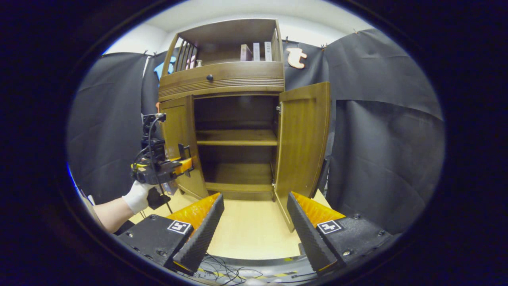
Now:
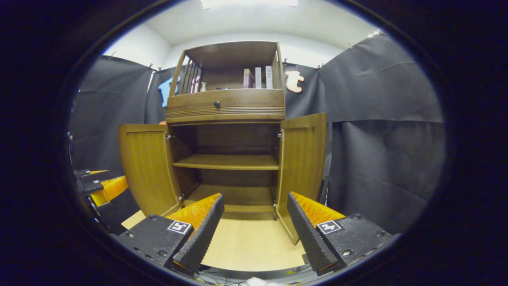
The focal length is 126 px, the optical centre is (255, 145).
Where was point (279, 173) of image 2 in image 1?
[278, 150]
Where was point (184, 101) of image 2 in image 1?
[177, 78]
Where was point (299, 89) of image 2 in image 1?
[301, 65]
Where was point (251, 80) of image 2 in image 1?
[249, 55]
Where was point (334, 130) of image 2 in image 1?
[338, 109]
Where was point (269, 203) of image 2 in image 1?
[268, 182]
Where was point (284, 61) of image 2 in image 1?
[285, 39]
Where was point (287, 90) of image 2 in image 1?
[289, 66]
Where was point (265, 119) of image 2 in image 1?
[262, 91]
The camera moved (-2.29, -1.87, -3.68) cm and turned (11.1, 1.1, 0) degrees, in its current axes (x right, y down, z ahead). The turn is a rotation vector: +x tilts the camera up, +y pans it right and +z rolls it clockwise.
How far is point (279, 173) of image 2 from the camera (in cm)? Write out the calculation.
Same point in image 1: (278, 150)
Lens distortion: small
With the camera's turn undone = (278, 150) rotated by (-11.1, -1.1, 0) degrees = (276, 175)
Disparity in x = 276 - 279 = -3 px, too small to triangulate
Depth by eye ~ 53.8 cm
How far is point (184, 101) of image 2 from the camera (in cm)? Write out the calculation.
Same point in image 1: (177, 78)
Lens distortion: too large to triangulate
Depth by eye ~ 47.8 cm
